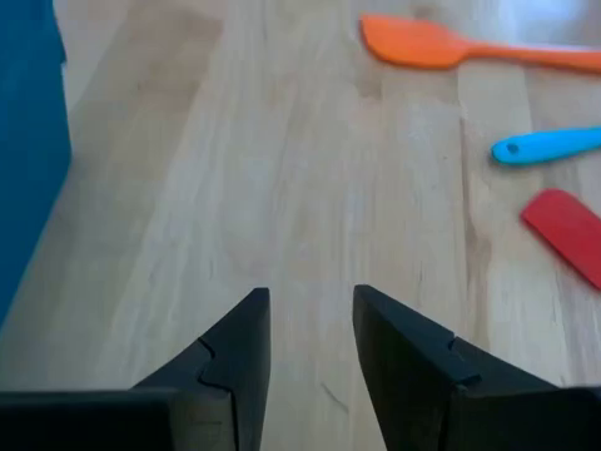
If the image is given a quarter turn counterclockwise, would the red spatula at (586, 242) end up above or below the orange spatula at (413, 43)?
1) below
2) above
2
If a tool sits on the left side of the red spatula at (586, 242) in the camera's view and pushes it sideways, will the red spatula at (586, 242) move away from the gripper?
1) no
2) yes
2
